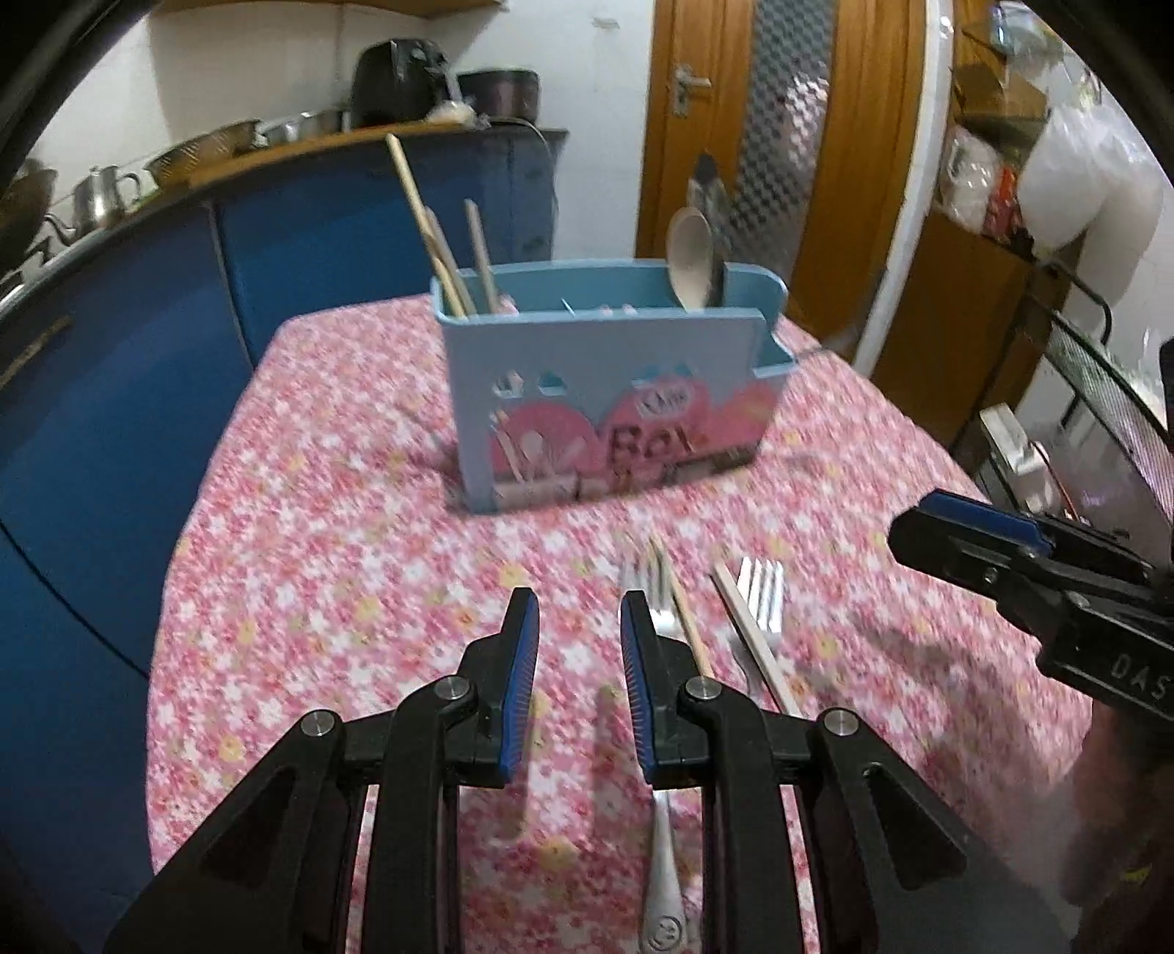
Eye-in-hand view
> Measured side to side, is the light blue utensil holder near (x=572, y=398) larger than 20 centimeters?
nope
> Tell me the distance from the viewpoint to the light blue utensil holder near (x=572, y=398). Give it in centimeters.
The depth of the light blue utensil holder near (x=572, y=398) is 19.8 centimeters.
